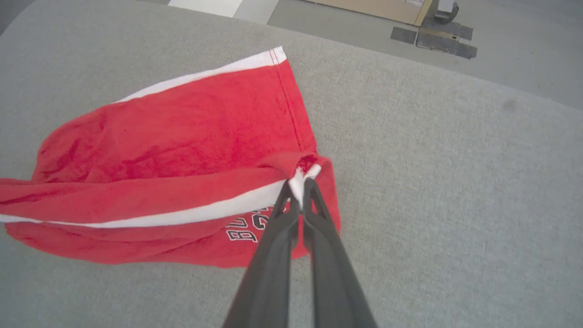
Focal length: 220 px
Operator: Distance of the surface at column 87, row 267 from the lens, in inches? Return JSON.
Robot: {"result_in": 9.0}
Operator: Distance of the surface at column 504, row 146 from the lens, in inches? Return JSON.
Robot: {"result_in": 8.8}
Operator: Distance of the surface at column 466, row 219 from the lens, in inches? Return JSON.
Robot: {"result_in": 8.0}
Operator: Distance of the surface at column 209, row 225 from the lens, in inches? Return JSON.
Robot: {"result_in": 7.5}
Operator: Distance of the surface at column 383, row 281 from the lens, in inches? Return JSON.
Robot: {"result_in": 7.7}
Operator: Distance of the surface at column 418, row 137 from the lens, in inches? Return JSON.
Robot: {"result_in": 9.1}
